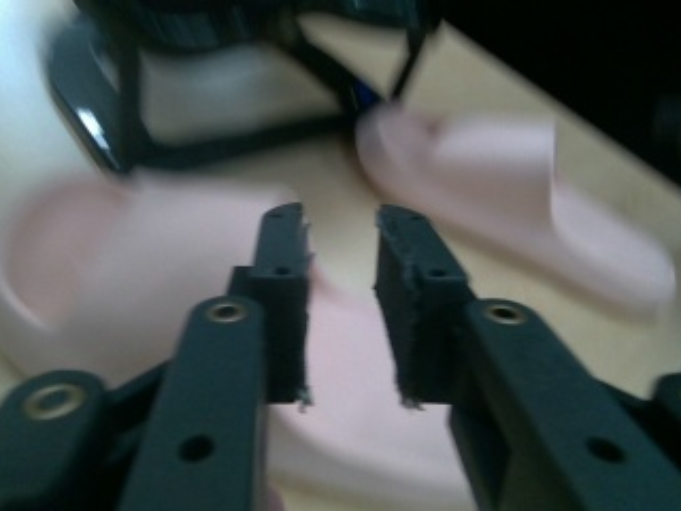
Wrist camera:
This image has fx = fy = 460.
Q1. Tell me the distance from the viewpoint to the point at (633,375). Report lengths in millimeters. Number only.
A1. 314

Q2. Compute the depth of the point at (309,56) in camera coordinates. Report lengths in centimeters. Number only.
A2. 45.2

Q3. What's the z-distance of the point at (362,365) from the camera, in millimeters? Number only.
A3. 246

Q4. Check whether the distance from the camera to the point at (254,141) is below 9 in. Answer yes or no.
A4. no

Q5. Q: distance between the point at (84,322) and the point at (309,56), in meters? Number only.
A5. 0.362

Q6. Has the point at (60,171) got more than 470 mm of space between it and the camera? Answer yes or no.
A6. no

